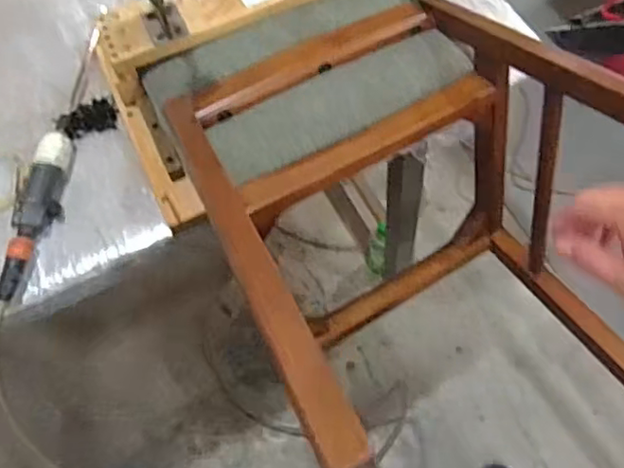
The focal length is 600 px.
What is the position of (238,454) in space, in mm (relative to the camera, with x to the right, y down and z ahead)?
(-145, 445, 1399)

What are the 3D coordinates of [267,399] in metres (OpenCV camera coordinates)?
(-0.087, 0.341, 1.408)

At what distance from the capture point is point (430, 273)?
1.061 m

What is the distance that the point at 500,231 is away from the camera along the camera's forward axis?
104.0 centimetres

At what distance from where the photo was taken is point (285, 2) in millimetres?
859

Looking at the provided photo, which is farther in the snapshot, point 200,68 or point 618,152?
point 618,152

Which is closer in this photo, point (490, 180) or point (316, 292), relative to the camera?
point (490, 180)

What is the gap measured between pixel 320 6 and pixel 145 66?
265mm

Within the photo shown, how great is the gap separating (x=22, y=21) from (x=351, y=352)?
0.982 metres

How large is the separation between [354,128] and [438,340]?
802 mm

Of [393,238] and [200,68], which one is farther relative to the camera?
[393,238]

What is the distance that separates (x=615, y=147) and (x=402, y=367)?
2.659 feet

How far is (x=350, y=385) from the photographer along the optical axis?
147.3 cm

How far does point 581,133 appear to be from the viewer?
160.1 centimetres

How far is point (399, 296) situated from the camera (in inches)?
42.17

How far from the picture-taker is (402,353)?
1.460 metres

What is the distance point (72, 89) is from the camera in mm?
925

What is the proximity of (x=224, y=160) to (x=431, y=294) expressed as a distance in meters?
0.819

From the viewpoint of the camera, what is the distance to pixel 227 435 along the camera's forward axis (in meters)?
1.423

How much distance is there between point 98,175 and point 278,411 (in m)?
0.737

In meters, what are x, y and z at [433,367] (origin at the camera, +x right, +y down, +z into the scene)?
(0.282, 0.292, 1.435)

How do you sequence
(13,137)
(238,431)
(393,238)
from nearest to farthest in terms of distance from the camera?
(13,137)
(393,238)
(238,431)

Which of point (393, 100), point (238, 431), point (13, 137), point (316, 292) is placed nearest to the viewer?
point (393, 100)
